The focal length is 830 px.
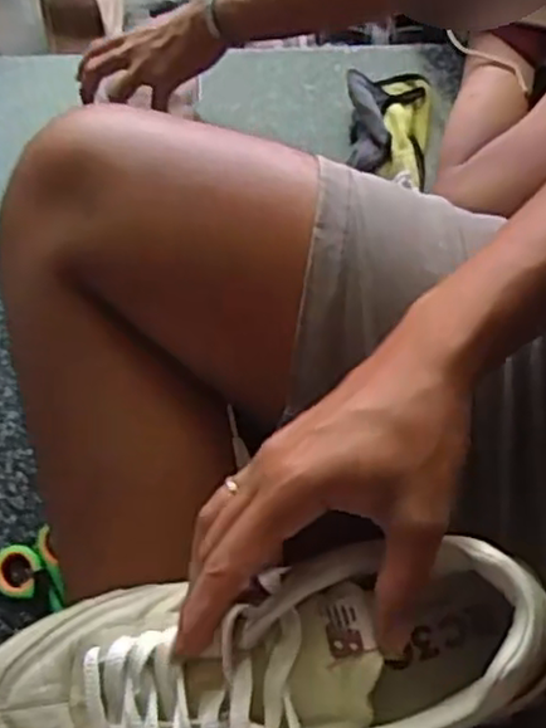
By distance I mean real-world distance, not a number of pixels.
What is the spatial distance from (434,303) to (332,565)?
129 millimetres

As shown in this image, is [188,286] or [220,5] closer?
[188,286]

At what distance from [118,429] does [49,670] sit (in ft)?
0.412

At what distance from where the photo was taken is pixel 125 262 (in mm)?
447

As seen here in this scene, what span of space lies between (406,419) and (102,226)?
0.200 meters

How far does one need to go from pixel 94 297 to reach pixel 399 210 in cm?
17.3

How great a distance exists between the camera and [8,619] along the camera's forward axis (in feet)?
1.873

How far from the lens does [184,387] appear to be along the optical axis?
46.1cm

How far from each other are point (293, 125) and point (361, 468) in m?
0.661

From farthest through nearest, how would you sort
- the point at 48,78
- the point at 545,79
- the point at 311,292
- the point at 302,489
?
the point at 48,78 > the point at 545,79 > the point at 311,292 > the point at 302,489

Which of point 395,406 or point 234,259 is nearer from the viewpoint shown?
point 395,406

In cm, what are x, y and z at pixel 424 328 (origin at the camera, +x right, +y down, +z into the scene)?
(7.0, -1.6, 37.2)

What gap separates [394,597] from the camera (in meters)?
0.349

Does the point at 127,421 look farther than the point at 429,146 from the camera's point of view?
No

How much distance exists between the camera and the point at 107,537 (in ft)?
1.498

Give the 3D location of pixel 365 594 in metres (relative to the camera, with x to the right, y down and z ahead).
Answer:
(0.042, 0.102, 0.365)

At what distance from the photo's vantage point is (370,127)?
850 millimetres

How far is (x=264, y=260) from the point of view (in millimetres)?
446

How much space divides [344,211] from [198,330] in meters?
0.102

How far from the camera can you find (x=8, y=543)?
0.597 m

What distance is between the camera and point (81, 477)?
464 mm

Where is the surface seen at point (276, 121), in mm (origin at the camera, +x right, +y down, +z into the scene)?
(5, -272, 926)

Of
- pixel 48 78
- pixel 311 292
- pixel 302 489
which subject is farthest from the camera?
pixel 48 78
